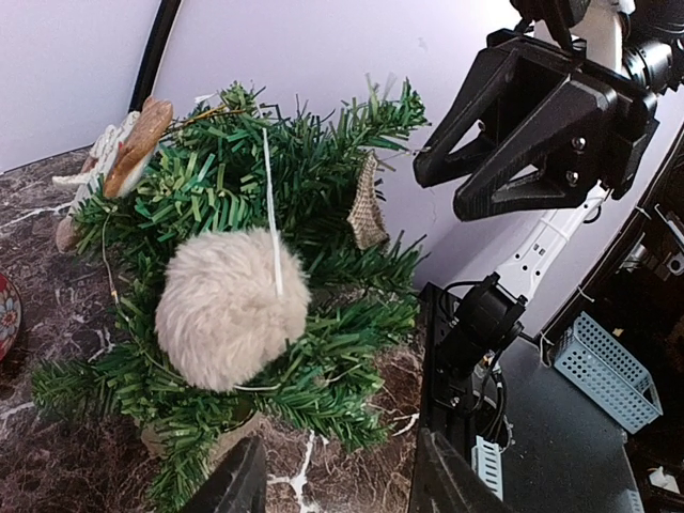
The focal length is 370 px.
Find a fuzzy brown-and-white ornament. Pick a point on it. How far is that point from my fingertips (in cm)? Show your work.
Where the fingertips would meet: pixel (341, 452), depth ≈ 9.2 cm
Fuzzy brown-and-white ornament: pixel (224, 323), depth ≈ 9.9 cm
Forward = object depth − fingertip depth = 9.9 − 9.2 = 0.7 cm
Right of the fingertips ≈ -3.3 cm
Down from the fingertips ≈ -3.6 cm
Total distance = √(forward² + right² + down²) = √(0.7² + (-3.3)² + (-3.6)²) = 4.9 cm
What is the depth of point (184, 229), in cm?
11.9
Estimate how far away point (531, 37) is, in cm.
14.7
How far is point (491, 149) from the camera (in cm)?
17.8
